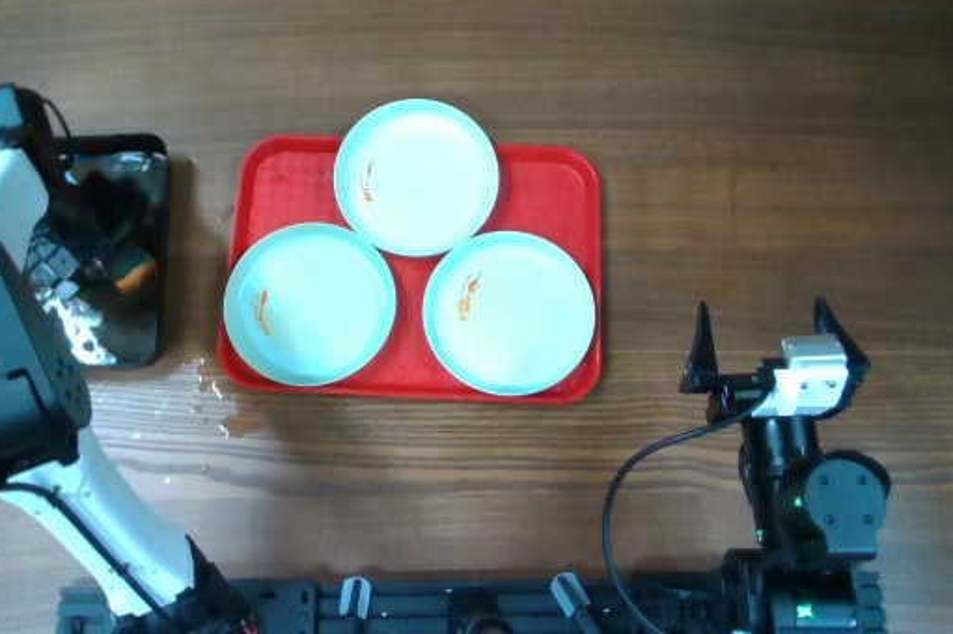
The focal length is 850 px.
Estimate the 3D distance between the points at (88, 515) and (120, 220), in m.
0.357
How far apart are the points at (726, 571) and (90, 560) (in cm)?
50.0
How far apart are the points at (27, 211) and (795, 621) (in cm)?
64.1
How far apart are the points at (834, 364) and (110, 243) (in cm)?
67.9
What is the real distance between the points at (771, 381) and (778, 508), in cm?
10.4
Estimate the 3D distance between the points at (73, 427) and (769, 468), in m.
0.511
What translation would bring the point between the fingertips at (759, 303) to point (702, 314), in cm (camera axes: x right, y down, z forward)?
-5.4, 1.0, -1.1
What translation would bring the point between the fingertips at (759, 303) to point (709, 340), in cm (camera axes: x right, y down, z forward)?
-5.4, 3.1, -3.1
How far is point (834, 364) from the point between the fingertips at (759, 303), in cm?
7.9
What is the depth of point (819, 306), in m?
0.731
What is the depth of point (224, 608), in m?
0.710
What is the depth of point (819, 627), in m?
0.623
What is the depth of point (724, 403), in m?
0.686
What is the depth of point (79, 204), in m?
0.782
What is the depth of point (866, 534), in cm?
57.8
